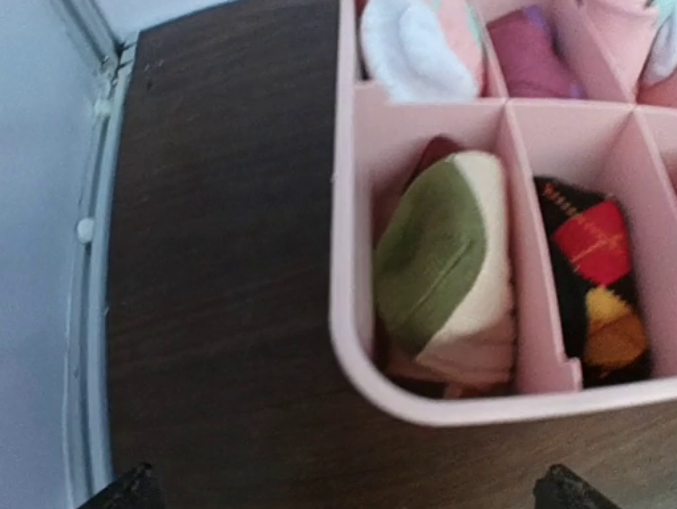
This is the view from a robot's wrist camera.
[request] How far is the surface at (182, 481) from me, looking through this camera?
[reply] Around 176mm.
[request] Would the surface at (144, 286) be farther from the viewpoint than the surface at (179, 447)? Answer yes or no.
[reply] Yes.
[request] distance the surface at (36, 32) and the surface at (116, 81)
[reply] Around 90mm.
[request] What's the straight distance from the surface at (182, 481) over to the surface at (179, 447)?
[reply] Around 16mm.
